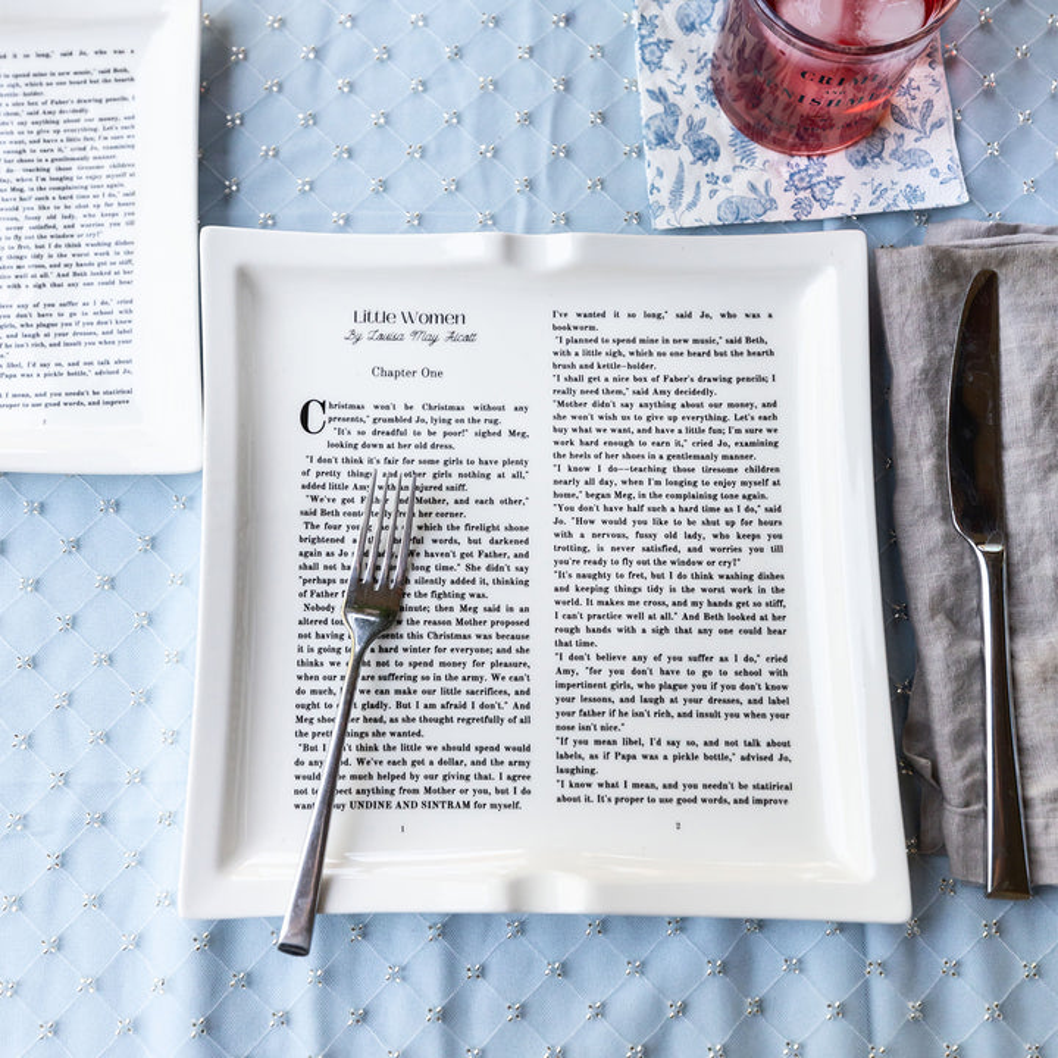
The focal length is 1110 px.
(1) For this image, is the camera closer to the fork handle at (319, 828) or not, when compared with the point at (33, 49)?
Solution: Yes.
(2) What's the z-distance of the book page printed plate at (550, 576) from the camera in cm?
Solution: 45.9 centimeters.
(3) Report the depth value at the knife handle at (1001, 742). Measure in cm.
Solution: 43.2 centimeters.
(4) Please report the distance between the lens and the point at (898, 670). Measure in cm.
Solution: 46.4 centimeters.
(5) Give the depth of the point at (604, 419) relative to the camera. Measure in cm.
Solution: 46.8 centimeters.
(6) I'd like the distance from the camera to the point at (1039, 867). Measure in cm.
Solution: 43.3 centimeters.
